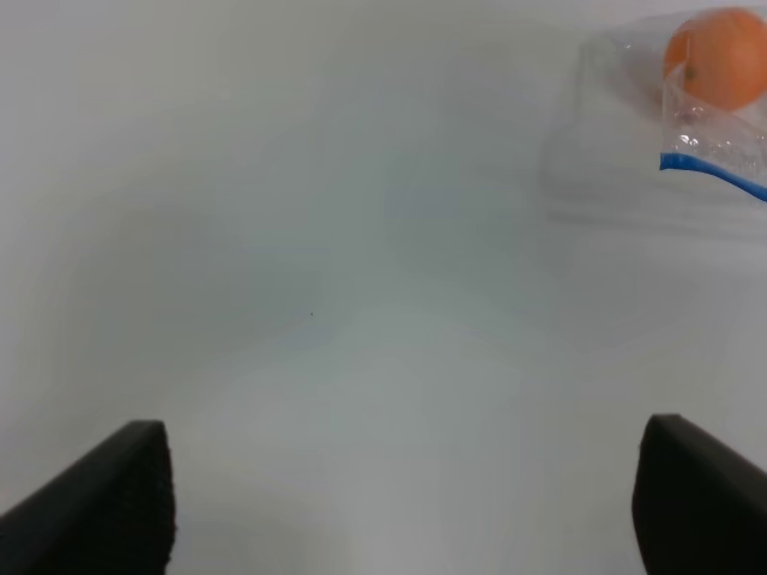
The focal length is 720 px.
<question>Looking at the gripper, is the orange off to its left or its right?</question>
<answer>right</answer>
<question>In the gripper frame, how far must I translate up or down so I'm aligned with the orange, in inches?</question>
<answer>up: 1.5 inches</answer>
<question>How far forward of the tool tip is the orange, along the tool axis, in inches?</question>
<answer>about 14.5 inches</answer>
